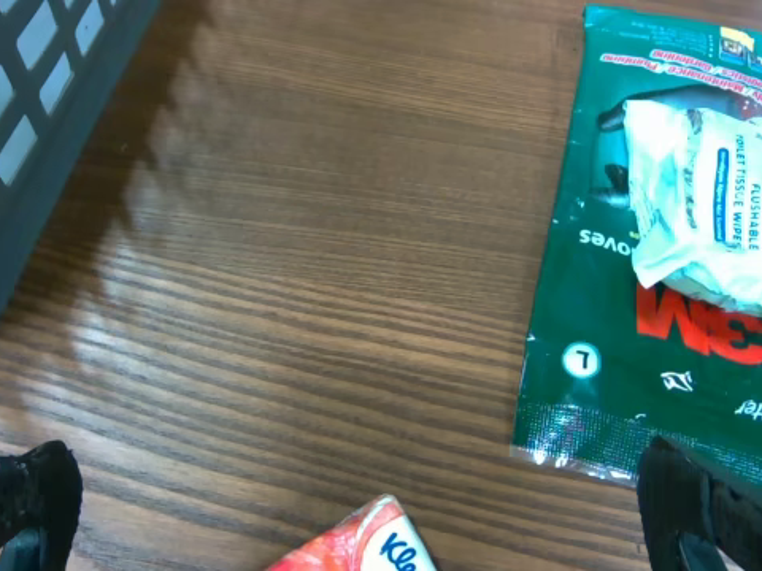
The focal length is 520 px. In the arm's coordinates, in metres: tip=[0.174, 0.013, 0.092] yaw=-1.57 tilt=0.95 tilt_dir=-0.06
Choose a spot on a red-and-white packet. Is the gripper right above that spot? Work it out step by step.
Red-and-white packet: at (372, 544)
Going straight down, the gripper lands at: (342, 514)
Gap right in the image ≈ 0.009 m
Gap up in the image ≈ -0.010 m
Image right, in the arm's axes = (cos(yaw), sin(yaw)) = (cos(-1.57), sin(-1.57)) = (0.001, -1.000)
Image up, in the arm's axes = (-sin(yaw), cos(yaw)) = (1.000, 0.001)
Move = gap right × image right + gap up × image up = 0.009 × (0.001, -1.000) + (-0.010) × (1.000, 0.001) = (-0.010, -0.009) m
Target = tip + move = (0.174, 0.013) + (-0.010, -0.009) = (0.164, 0.004) m
Distance to move = √((-0.010)² + (-0.009)²) = 0.013 m
Lined up (within 0.02 m)? 0.013 < 0.02, so yes
